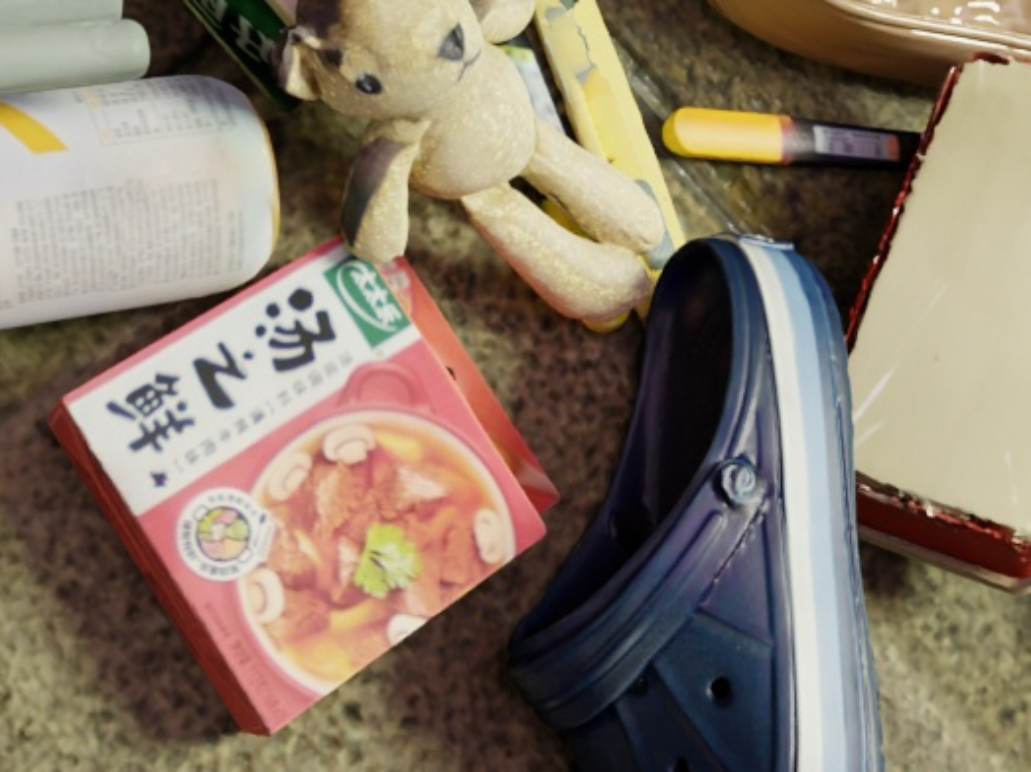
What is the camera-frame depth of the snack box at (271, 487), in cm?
55.1
